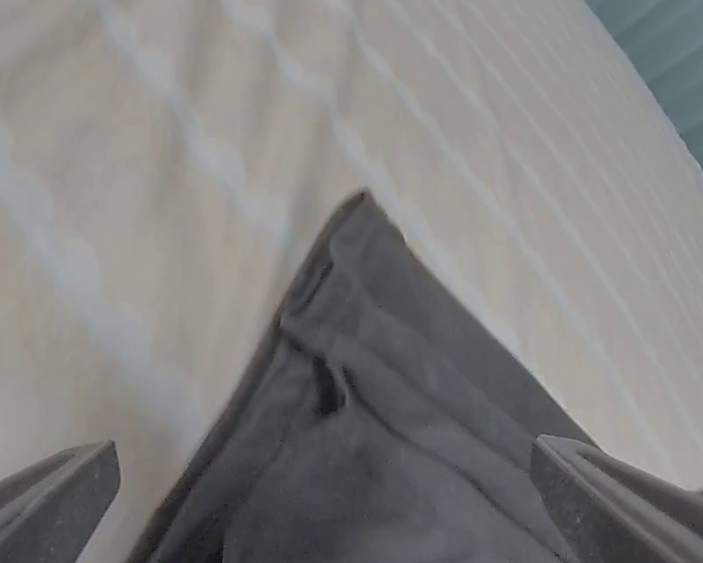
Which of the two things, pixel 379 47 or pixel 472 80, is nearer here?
pixel 379 47

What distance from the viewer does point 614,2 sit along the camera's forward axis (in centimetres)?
112.6

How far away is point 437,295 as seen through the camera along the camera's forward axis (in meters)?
0.22

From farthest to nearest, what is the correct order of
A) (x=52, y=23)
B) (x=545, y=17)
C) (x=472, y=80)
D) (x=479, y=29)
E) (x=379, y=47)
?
(x=545, y=17), (x=479, y=29), (x=472, y=80), (x=379, y=47), (x=52, y=23)

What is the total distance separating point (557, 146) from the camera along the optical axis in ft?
1.33

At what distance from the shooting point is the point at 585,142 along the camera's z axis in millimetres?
464

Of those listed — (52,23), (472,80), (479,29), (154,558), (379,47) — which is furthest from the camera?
(479,29)

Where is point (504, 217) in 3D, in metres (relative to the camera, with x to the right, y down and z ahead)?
(0.103, -0.042, 0.297)

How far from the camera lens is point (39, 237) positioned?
13.1 centimetres

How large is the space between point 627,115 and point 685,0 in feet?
2.74

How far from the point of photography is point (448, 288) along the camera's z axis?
0.24 metres

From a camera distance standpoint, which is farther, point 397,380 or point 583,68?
point 583,68

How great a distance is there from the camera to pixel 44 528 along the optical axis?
6.6 cm

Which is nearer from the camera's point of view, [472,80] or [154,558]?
[154,558]

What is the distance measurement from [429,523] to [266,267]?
0.12 metres

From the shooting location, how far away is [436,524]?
176mm

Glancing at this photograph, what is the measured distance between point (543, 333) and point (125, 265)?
0.24m

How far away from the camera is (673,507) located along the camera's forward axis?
0.207 feet

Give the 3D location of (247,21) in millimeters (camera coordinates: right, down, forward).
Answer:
(-56, -140, 217)

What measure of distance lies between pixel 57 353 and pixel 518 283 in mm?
251

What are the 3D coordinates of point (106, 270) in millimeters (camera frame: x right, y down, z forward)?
(-83, -2, 142)

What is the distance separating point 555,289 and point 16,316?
30.9 cm

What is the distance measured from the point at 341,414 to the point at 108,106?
15.2 cm
